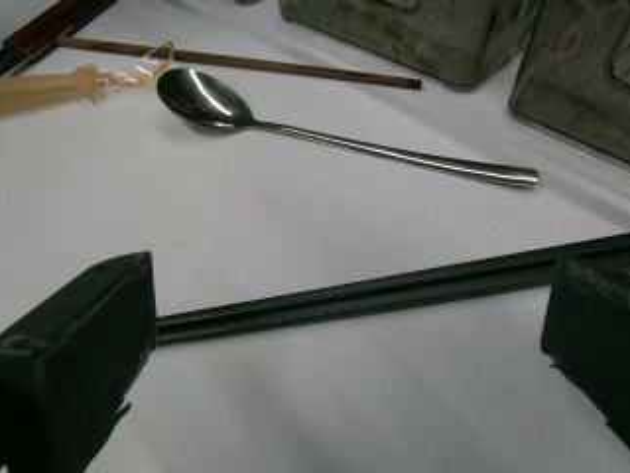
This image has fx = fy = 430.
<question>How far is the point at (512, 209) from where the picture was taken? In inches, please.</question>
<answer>6.6 in</answer>
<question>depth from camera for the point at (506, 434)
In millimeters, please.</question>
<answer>119 mm</answer>
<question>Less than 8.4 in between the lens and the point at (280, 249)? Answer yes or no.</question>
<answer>yes</answer>
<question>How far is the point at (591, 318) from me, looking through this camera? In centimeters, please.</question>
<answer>7.5 cm</answer>
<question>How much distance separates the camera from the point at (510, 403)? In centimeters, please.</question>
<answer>12.4 cm</answer>
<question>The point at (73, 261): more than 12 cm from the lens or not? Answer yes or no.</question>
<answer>yes</answer>
